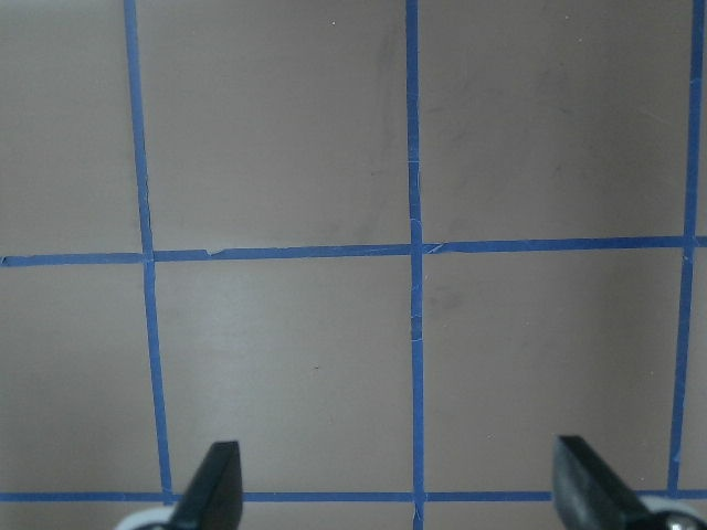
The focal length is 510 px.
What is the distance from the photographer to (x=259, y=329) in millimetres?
473

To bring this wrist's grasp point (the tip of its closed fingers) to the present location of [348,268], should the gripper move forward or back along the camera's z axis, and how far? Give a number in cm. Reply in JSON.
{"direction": "forward", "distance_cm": 30.0}

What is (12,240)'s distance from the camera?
474 mm

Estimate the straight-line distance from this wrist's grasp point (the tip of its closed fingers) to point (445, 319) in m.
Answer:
0.31

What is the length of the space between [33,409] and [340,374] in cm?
30.2

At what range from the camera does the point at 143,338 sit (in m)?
0.48

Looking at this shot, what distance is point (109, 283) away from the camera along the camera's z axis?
1.557 feet

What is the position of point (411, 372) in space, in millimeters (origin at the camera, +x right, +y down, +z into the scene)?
(51, 99, 471)

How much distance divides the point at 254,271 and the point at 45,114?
0.760ft

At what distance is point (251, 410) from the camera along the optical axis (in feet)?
1.59

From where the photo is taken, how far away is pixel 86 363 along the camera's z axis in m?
0.49

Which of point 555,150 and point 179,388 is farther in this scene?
point 179,388

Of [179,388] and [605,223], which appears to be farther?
[179,388]

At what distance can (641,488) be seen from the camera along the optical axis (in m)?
0.48

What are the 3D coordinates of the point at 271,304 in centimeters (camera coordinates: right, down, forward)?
(-7.7, 3.6, 46.9)

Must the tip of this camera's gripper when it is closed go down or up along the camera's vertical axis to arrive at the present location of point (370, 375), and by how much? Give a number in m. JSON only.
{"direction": "down", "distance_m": 0.045}

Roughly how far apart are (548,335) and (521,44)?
0.822 ft

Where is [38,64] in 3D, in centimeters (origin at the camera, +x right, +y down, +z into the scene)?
(-28.0, -17.7, 45.0)

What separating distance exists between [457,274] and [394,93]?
16.6 cm

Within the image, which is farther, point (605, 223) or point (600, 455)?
point (600, 455)

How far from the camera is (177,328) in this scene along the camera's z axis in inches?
18.79

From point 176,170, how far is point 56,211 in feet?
0.39

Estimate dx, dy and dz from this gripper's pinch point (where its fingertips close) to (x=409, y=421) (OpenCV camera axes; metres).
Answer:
(0.038, 0.088, 0.318)

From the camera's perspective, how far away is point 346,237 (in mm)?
457

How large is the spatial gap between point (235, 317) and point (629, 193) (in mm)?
363
